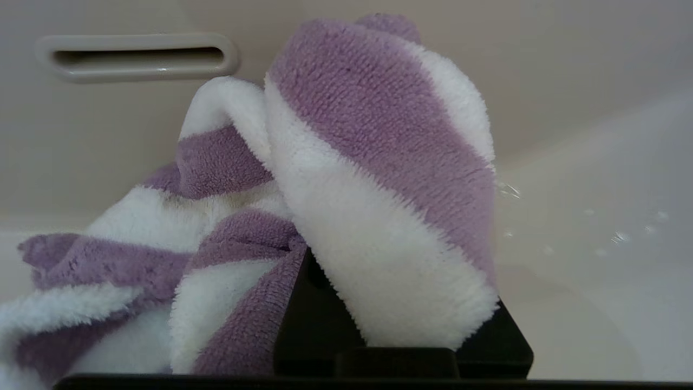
Which lies at a shorter distance from the camera: the surface at column 23, row 274 or the surface at column 80, row 68?
The surface at column 80, row 68 is closer.
At what distance from the camera does the surface at column 539, row 256 appear? Use cm.
The camera is 19.5 centimetres from the surface at column 539, row 256.
Which is nearest the camera out of the surface at column 636, row 243 and the surface at column 192, row 64?
The surface at column 192, row 64 is in front.
In this picture, how far from the camera is the surface at column 620, row 287? Use cm.
Roughly 18.3 centimetres.
